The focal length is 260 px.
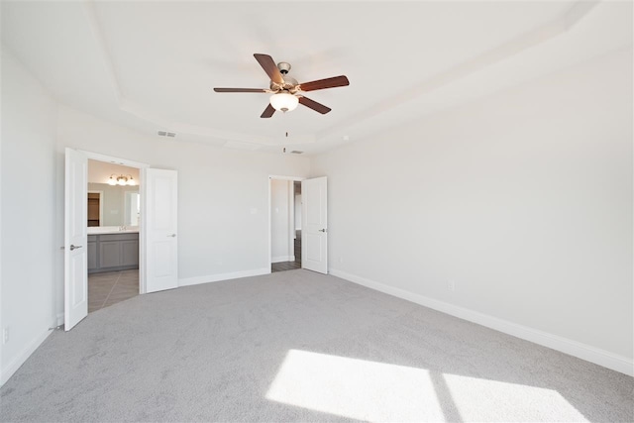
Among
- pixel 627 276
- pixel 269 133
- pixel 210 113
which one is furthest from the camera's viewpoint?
pixel 269 133

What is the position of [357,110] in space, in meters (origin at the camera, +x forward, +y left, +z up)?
(3.76, -0.57, 1.43)

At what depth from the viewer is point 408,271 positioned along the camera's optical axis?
396 centimetres

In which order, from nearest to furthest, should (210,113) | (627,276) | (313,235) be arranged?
(627,276) < (210,113) < (313,235)

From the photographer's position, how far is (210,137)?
4.52 m

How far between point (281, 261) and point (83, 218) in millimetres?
4478

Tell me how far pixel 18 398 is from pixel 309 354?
2124 millimetres

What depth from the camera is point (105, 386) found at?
2.00 metres

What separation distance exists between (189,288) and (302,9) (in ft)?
14.4

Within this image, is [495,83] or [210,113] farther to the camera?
[210,113]

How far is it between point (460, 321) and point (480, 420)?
1624 millimetres

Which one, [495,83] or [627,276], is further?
[495,83]

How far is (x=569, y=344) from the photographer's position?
8.06 ft

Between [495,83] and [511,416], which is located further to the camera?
[495,83]

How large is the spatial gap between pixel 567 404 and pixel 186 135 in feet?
17.4

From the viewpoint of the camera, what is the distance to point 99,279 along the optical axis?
5199mm

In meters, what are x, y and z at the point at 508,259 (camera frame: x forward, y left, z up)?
(2.86, -2.07, -0.51)

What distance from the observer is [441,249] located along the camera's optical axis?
11.6 feet

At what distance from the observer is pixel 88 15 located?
180 centimetres

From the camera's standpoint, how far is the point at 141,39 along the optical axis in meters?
2.18

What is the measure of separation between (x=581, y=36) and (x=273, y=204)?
6.20 metres

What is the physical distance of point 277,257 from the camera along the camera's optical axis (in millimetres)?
7125

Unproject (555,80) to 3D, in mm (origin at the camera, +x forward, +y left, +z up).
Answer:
(2521, -2269, 1245)
